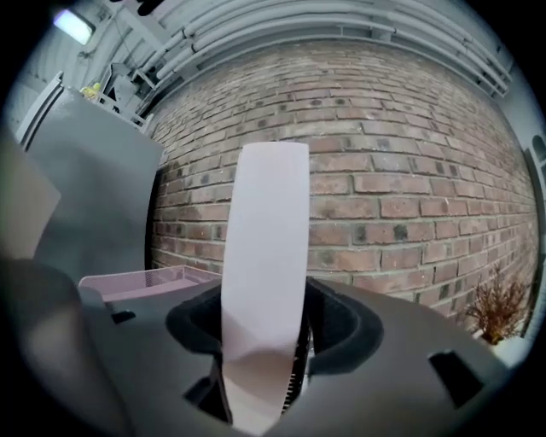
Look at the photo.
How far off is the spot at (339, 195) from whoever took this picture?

roughly 0.274 m

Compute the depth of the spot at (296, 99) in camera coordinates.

roughly 0.351 m

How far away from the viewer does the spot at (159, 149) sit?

roughly 0.409 m

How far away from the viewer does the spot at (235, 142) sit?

roughly 0.385 m

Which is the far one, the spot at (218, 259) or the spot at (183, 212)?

the spot at (183, 212)

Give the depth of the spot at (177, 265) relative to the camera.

roughly 0.351 m

